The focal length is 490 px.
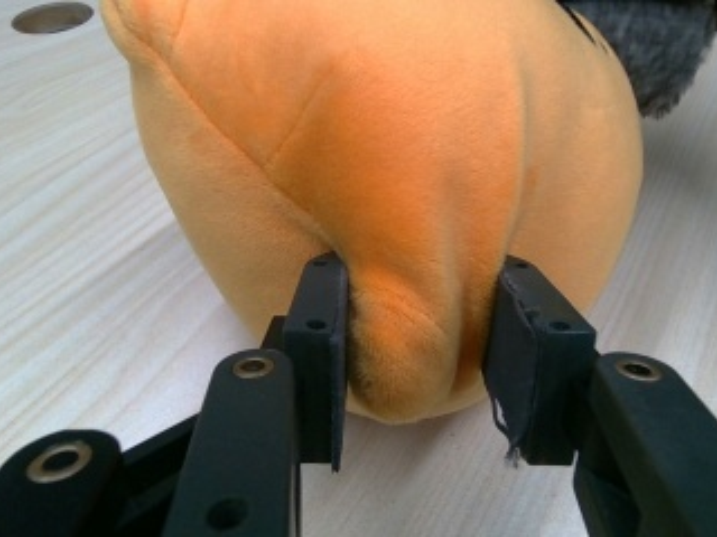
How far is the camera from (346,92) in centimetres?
8.8

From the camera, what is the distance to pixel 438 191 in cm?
8.2

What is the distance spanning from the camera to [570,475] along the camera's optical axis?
0.135m

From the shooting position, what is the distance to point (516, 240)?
0.101 metres

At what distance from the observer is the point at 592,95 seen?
0.120 m

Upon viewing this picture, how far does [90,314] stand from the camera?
0.570 feet

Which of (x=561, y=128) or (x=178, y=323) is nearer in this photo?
(x=561, y=128)

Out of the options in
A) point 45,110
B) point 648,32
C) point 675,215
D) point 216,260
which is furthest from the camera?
point 45,110

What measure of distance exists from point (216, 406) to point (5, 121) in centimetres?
26.5

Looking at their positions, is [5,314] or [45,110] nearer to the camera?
[5,314]

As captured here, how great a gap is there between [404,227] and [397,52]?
0.122ft

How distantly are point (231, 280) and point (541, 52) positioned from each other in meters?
0.089

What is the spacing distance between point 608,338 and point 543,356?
4.26 inches

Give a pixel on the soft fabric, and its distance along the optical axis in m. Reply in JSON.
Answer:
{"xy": [393, 202], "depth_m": 0.082}

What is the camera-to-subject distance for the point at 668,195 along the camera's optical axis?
211 millimetres

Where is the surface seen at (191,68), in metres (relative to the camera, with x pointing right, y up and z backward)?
(-0.033, 0.040, -0.097)

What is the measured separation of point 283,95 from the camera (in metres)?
0.098

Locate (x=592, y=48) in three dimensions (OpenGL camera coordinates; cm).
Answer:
(5.4, 5.1, -11.0)
